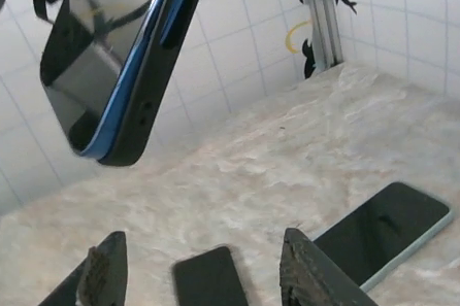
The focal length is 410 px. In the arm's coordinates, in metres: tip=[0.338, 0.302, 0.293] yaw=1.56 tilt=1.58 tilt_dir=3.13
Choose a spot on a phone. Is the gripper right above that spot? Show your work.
Phone: at (400, 218)
Going straight down, the gripper lands: below the image
Gap right in the image ≈ 0.134 m
Gap up in the image ≈ 0.253 m
Image right, in the arm's axes = (cos(yaw), sin(yaw)) = (cos(1.56), sin(1.56)) = (0.011, 1.000)
Image up, in the arm's axes = (-sin(yaw), cos(yaw)) = (-1.000, 0.011)
Move = gap right × image right + gap up × image up = 0.134 × (0.011, 1.000) + 0.253 × (-1.000, 0.011) = (-0.252, 0.137) m
New position = tip + move = (0.338, 0.302) + (-0.252, 0.137) = (0.086, 0.439) m
Length of the move = √((-0.252)² + 0.137²) = 0.287 m
Lined up (within 0.02 m)? 0.287 ≥ 0.02, so no
